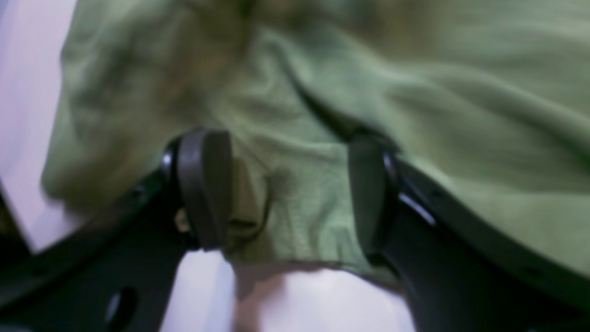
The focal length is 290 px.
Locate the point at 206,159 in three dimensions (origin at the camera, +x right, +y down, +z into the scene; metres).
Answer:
(-0.027, -0.002, 0.085)

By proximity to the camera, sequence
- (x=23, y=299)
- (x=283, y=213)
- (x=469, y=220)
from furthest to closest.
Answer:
(x=283, y=213), (x=469, y=220), (x=23, y=299)

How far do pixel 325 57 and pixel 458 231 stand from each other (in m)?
0.082

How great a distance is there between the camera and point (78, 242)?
61mm

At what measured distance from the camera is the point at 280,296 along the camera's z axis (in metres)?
0.113

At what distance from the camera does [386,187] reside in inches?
3.15

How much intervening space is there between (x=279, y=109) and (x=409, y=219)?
0.067 m

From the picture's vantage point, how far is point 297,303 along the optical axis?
11.1 centimetres

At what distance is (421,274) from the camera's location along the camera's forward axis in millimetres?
74

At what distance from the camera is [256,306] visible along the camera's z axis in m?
0.115

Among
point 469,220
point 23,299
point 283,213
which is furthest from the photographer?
point 283,213

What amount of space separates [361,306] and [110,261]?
0.083 m

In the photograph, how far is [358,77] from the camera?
0.358 ft

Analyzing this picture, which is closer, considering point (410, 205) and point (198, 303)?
point (410, 205)

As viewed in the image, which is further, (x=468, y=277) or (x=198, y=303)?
(x=198, y=303)

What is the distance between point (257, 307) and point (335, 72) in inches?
3.92

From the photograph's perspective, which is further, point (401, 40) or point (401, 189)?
point (401, 40)

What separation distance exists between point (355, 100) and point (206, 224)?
0.068 meters

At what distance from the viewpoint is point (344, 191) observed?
0.105 meters

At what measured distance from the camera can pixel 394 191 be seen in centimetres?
7.9

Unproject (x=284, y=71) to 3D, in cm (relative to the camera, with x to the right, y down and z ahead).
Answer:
(-0.5, -3.9, 12.0)

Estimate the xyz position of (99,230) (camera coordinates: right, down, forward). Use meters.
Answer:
(-0.045, 0.015, 0.065)

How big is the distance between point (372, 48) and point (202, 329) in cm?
13.6
